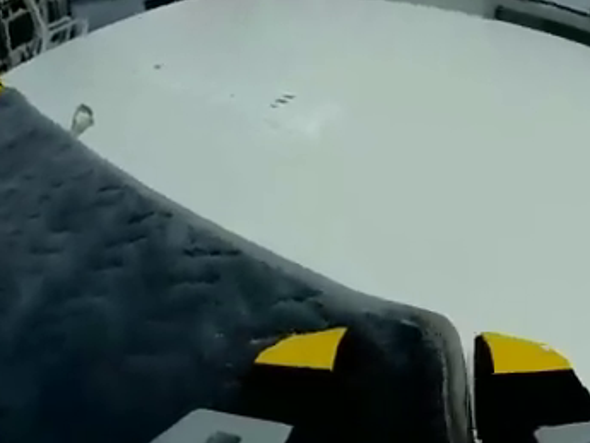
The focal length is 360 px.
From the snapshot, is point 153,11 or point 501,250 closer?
point 501,250

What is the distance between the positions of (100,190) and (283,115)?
14.6cm

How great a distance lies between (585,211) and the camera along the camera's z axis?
163 mm

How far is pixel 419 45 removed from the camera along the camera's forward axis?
0.405 m

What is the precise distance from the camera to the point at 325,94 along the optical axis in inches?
11.59

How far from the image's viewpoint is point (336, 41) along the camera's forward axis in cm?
41.6

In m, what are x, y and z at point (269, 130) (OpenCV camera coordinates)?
(-0.020, -0.063, 0.252)

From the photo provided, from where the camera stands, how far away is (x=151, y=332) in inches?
5.28

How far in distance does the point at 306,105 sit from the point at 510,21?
2.152 m

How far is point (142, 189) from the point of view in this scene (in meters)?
0.205

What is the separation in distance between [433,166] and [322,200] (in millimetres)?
74

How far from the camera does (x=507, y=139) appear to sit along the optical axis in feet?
0.741

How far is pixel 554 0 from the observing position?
4.222ft

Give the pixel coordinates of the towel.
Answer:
[94, 310]

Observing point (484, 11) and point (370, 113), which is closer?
point (370, 113)

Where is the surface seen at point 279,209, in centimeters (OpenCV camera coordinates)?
(-0.8, -0.6, 19.1)

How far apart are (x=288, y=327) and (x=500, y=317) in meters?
0.085

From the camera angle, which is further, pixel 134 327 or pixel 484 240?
pixel 484 240
